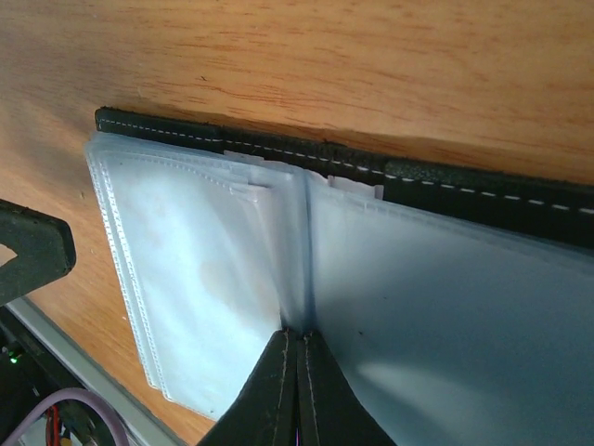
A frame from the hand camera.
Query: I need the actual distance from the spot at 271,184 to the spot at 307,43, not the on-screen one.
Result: 2.8 centimeters
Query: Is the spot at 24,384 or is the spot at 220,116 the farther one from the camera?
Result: the spot at 24,384
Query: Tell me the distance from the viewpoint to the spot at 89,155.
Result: 9.7 centimeters
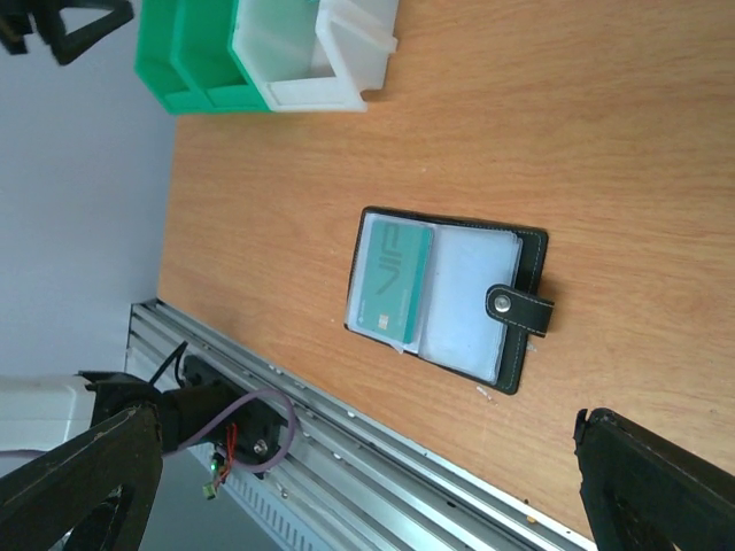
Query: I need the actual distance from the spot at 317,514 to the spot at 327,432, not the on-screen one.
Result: 7.5 centimeters
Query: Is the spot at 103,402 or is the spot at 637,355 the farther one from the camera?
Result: the spot at 103,402
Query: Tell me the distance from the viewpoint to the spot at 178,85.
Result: 56.3 centimeters
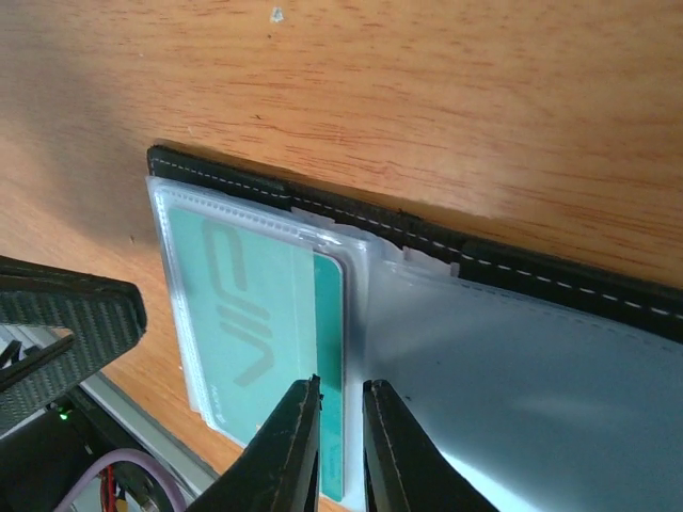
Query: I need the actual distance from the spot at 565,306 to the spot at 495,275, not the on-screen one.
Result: 1.1 centimeters
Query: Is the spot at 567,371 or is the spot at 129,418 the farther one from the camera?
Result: the spot at 129,418
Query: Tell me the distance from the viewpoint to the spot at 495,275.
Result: 6.9 centimeters
